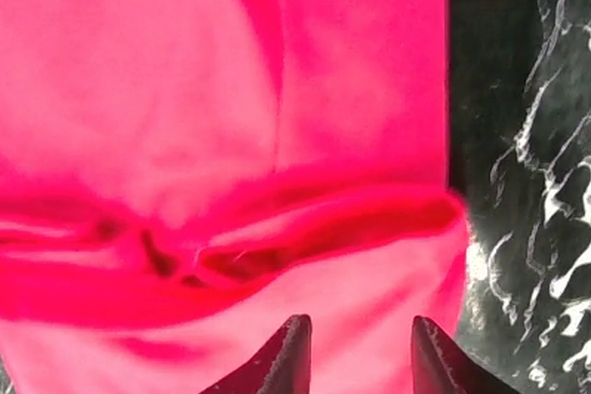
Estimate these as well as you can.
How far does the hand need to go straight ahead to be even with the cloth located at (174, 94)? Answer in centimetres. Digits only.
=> 9.3
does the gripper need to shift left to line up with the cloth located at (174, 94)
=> yes
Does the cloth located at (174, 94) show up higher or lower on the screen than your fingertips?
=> higher
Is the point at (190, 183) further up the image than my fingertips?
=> yes
